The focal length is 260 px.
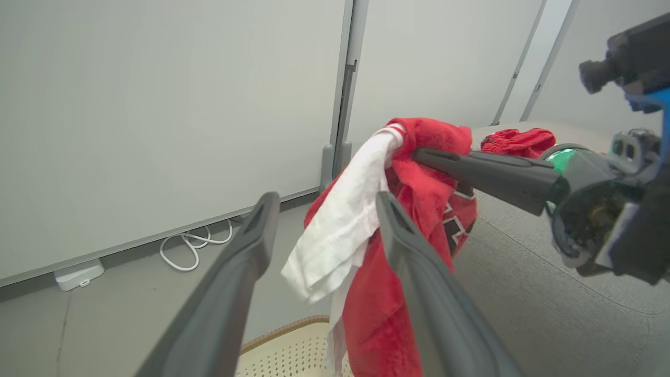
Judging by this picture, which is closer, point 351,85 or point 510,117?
point 351,85

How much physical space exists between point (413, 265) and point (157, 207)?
72.5 cm

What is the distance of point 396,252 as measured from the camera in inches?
3.13

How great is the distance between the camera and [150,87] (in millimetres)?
507

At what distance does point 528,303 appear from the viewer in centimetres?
34.8

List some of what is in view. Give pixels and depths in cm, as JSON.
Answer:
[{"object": "hanging jersey", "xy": [419, 173], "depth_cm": 16.0}]

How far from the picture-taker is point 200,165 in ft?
2.11

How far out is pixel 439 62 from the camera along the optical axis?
3.160 ft

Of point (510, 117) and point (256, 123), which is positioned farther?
point (510, 117)

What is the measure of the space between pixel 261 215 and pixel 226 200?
2.315 ft

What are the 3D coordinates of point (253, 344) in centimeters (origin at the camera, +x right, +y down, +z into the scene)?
(-12.3, 24.7, 38.0)

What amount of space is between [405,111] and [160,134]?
0.80 meters

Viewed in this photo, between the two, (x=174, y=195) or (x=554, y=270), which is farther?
(x=174, y=195)

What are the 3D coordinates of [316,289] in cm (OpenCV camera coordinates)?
(-1.0, 5.9, 13.8)

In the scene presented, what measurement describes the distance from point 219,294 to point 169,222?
73.0cm

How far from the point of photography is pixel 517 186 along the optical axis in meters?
0.14

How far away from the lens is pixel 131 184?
56.9 centimetres

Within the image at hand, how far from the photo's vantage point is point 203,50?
1.739 ft
